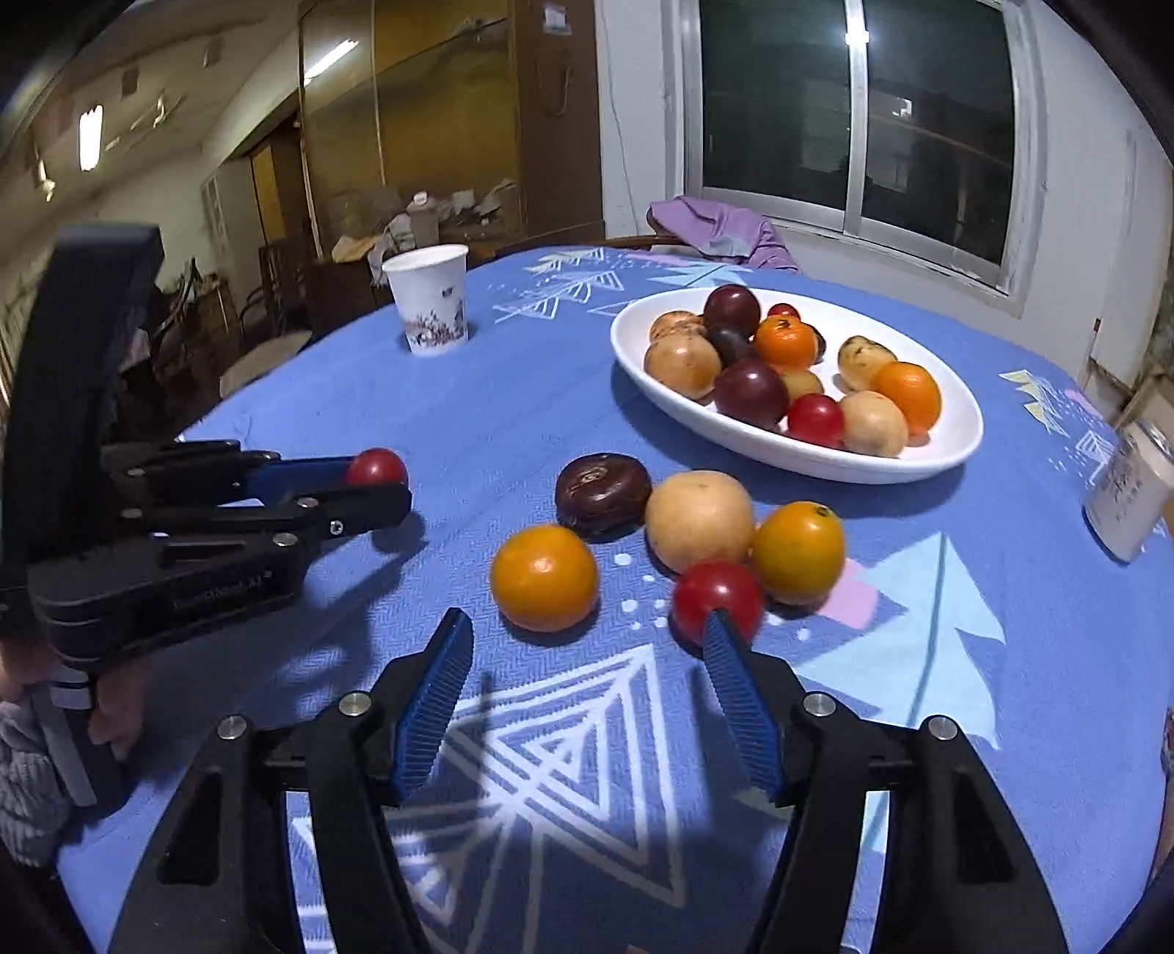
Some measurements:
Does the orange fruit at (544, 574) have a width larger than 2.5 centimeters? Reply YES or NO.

YES

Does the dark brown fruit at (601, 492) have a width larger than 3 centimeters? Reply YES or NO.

YES

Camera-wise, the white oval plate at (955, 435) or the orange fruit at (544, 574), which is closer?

orange fruit

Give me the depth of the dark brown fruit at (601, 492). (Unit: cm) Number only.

18.3

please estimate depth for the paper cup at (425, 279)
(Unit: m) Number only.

0.302

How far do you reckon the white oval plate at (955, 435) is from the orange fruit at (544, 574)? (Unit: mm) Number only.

251

